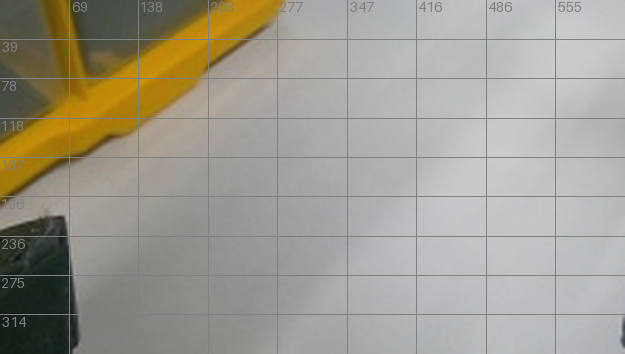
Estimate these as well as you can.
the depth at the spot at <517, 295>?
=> About 23.7 centimeters.
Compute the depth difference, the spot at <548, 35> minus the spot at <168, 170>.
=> 11.0 centimeters farther.
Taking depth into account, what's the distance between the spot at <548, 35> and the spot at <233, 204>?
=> Around 24.1 centimeters, point to point.
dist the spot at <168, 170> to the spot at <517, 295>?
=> I get 16.1 centimeters.
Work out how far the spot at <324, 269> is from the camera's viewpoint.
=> It's about 23.2 centimeters away.
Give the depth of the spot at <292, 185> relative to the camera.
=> It's roughly 25.9 centimeters from the lens.
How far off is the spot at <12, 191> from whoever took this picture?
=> Estimated at 23.7 centimeters.
